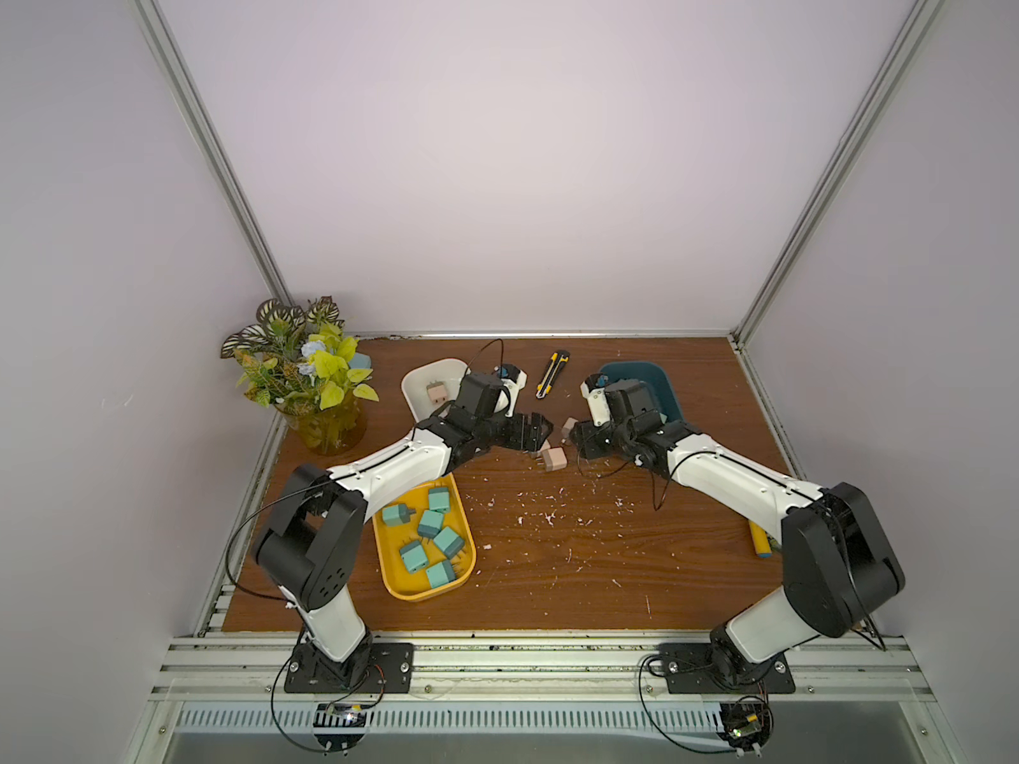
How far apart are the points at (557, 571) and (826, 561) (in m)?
0.491
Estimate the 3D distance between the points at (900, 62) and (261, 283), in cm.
128.8
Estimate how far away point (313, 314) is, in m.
0.904
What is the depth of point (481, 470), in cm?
98.4
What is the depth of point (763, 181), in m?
0.971
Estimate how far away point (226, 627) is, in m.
0.802
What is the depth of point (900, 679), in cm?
73.6
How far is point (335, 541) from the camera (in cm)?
46.2
